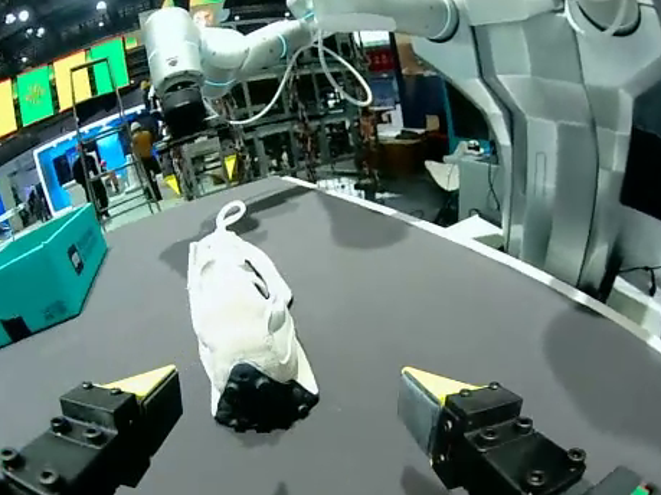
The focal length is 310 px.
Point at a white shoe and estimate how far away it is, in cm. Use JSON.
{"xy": [264, 387], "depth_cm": 18.6}
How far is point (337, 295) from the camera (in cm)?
37.0
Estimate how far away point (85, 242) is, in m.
0.559
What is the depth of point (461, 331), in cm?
27.3
